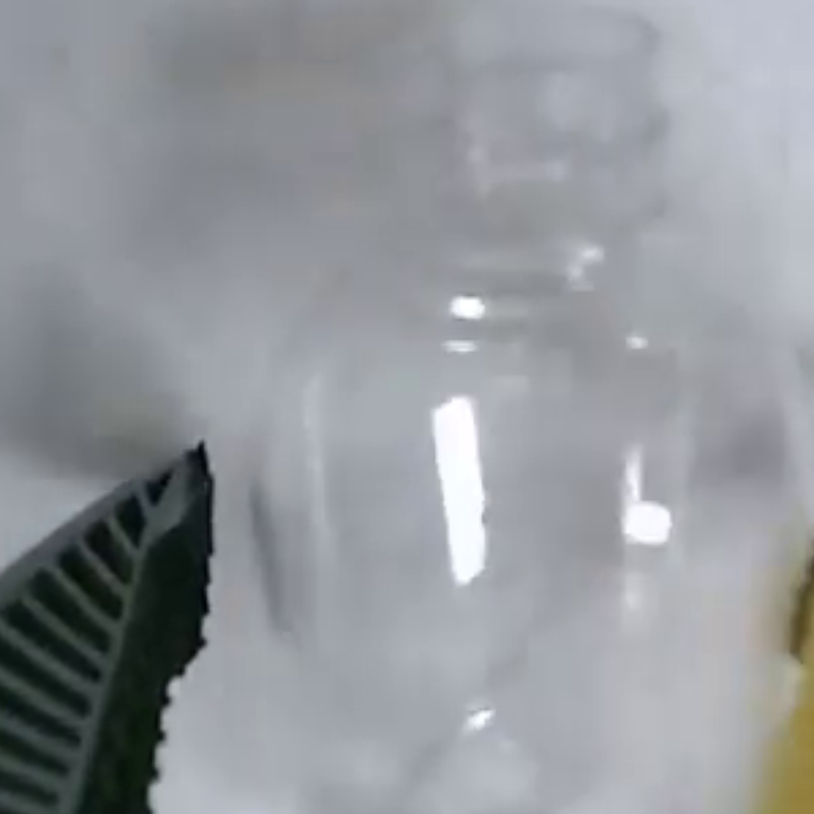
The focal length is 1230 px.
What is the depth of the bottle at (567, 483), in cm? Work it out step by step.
Physical span: about 5.4 cm
Edge pixels: (256, 492), (795, 477)
Span in pixels = sqrt((795 - 256)^2 + (492 - 477)^2) = 539 px
Depth = focal length * physical span / span in pixels = 1230 * 5.4 / 539 = 12.3 cm
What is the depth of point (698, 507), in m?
0.125
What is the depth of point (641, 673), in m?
0.136
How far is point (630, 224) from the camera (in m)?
0.113
